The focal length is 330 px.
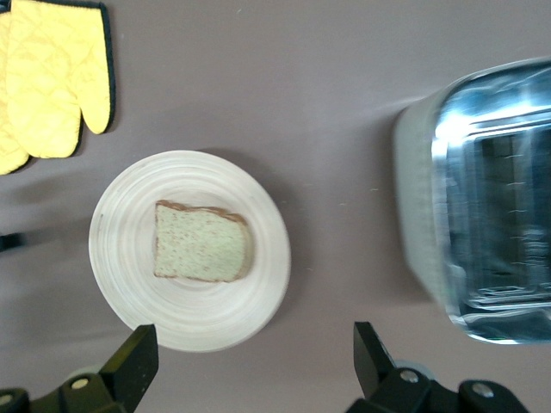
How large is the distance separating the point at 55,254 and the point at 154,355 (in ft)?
1.71

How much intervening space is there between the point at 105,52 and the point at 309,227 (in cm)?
38.7

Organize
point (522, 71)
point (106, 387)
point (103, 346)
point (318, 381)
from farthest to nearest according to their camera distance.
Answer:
point (103, 346)
point (318, 381)
point (522, 71)
point (106, 387)

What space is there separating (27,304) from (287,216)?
1.594 ft

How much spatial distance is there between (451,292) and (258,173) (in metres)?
0.29

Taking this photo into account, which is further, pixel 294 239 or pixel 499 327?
pixel 294 239

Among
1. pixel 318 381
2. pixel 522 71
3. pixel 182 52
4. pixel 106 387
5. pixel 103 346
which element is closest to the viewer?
pixel 106 387

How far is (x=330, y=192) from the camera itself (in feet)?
1.57

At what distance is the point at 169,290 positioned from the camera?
530mm

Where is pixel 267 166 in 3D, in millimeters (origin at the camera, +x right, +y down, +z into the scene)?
(-15, -60, 487)

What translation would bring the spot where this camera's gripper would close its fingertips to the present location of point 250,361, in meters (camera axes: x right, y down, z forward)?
(-0.033, 0.192, 0.378)

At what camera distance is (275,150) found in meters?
0.48

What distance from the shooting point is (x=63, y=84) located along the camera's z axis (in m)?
0.48

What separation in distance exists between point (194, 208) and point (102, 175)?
165 millimetres

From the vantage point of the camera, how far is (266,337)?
0.53 metres

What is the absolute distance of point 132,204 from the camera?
0.49m

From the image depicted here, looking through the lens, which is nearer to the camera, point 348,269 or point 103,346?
point 348,269

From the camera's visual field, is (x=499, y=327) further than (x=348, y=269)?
No

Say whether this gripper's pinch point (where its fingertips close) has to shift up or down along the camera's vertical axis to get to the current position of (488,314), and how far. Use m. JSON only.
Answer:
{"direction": "down", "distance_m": 0.036}

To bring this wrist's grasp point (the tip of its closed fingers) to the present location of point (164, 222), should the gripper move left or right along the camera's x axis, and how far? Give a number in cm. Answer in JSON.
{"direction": "left", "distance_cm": 15.7}

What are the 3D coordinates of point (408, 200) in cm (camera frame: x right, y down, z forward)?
(15.8, -0.8, 40.1)

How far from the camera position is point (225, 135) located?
48.8cm

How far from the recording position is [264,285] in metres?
0.48

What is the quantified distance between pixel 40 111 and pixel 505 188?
604 millimetres

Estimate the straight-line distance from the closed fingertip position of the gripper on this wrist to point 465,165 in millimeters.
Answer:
226

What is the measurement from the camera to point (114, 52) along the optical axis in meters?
0.49

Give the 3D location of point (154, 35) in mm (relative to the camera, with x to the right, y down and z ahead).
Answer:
(-177, -248, 476)
